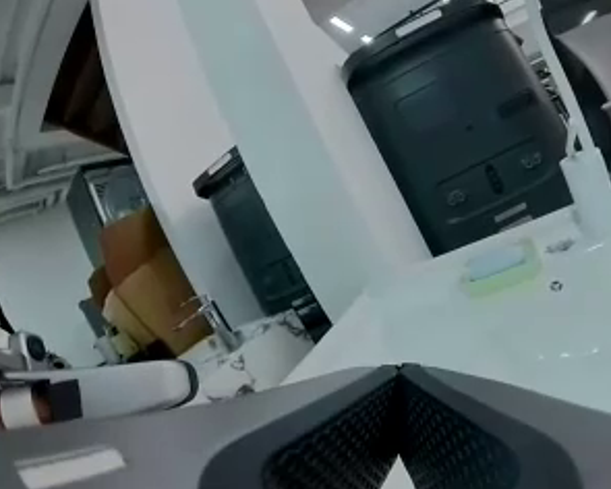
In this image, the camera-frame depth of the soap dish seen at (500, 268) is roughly 14.8 in.
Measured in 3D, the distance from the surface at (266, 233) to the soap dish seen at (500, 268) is 36.3 in.
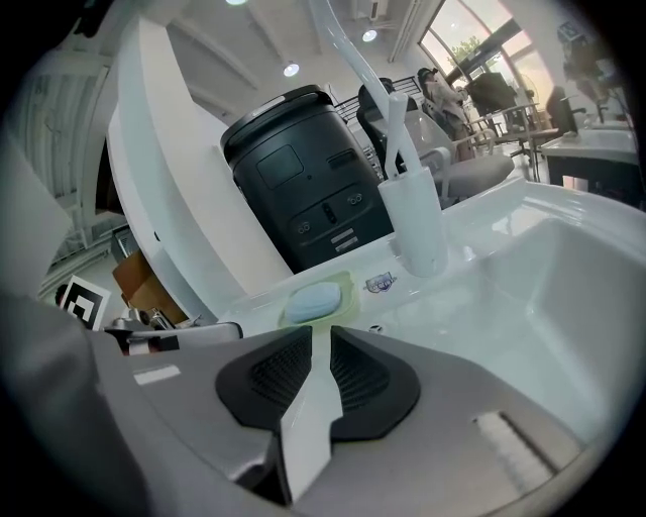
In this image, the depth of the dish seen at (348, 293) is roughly 8.1 in.
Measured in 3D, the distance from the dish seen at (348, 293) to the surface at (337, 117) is 26.5 in.
